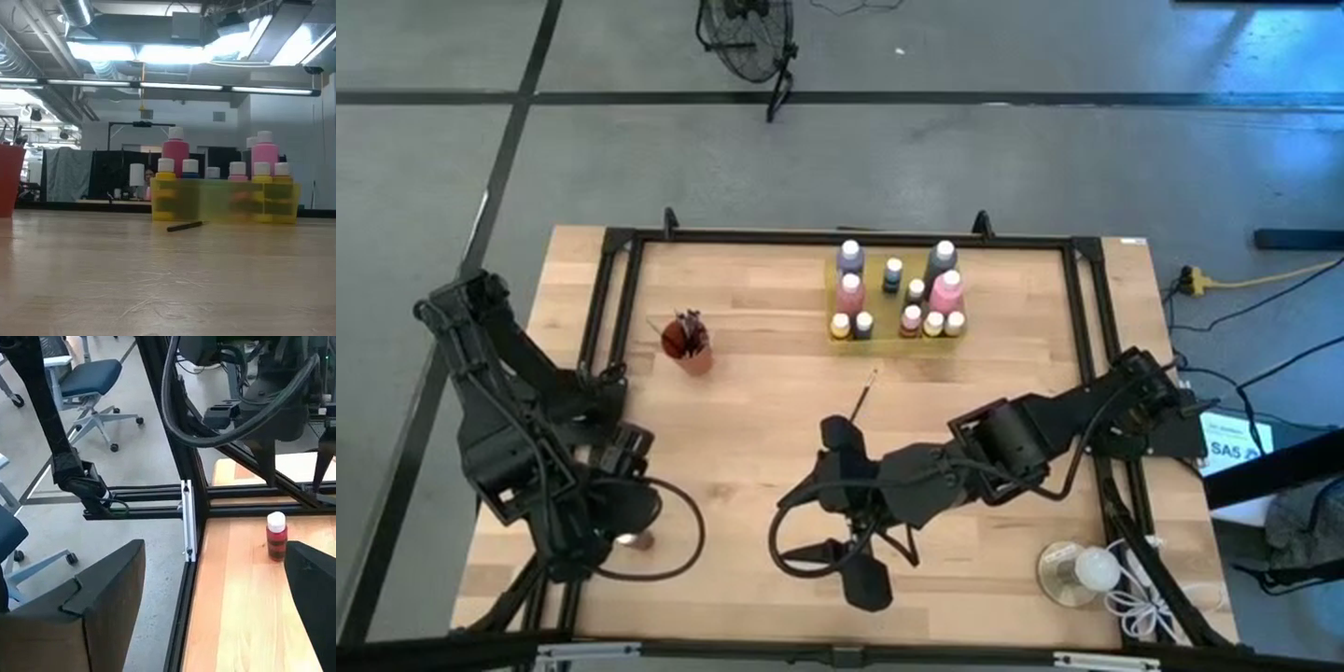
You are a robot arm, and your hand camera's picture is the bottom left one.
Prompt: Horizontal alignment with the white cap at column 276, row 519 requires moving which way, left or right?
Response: Right

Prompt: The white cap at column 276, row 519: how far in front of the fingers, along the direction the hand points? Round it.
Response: Roughly 0.33 meters

